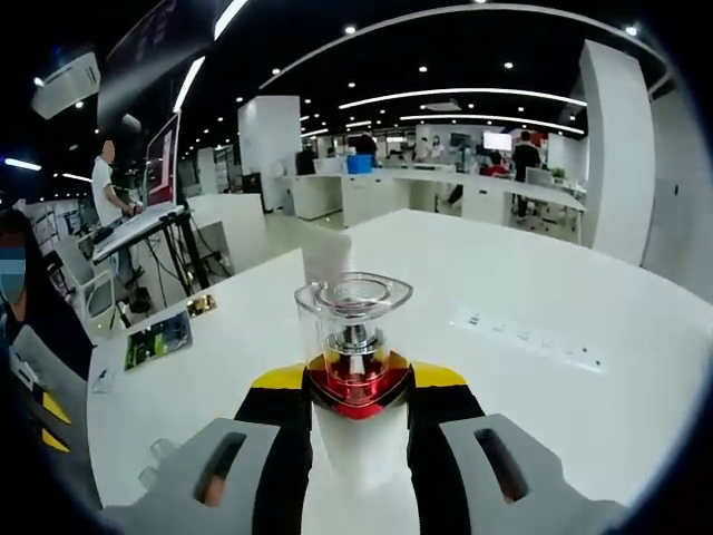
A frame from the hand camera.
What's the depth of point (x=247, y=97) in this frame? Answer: Approximately 140.1 in.
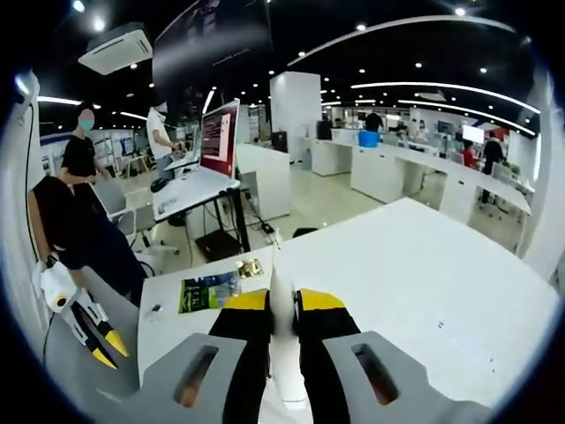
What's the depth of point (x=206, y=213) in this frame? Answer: Approximately 70.0 in.
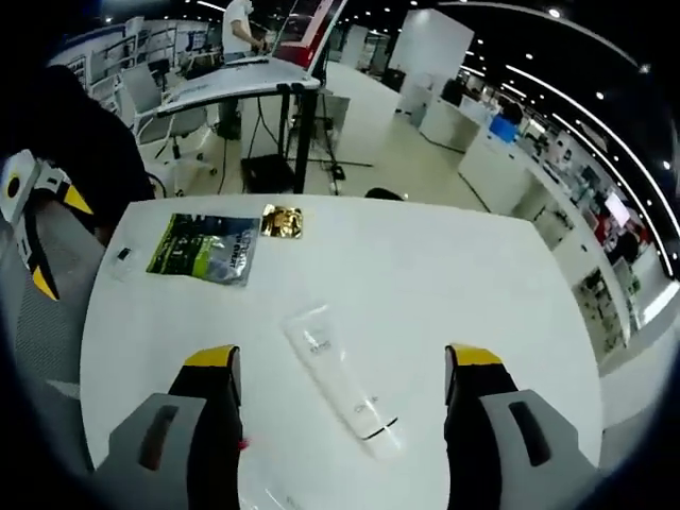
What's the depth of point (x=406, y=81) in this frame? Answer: Approximately 121.6 in.
